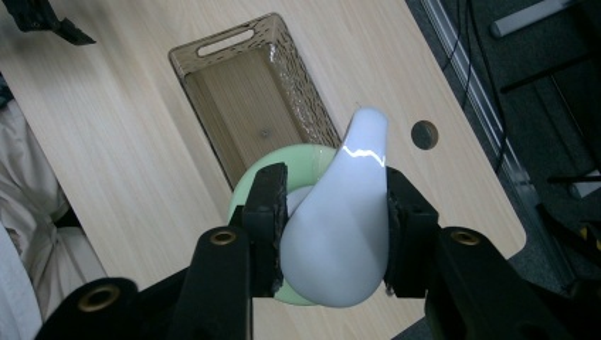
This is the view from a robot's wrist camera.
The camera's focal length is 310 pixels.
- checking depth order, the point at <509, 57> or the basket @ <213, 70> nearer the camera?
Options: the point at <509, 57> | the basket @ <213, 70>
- the basket @ <213, 70>
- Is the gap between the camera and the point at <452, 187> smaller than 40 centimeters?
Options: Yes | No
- No
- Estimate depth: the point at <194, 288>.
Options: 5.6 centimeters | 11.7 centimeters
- 5.6 centimeters
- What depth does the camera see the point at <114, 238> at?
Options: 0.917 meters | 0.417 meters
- 0.417 meters
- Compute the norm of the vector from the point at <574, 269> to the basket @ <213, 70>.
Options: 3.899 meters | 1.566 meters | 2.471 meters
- 1.566 meters
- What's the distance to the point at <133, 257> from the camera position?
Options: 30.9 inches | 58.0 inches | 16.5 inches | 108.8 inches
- 16.5 inches
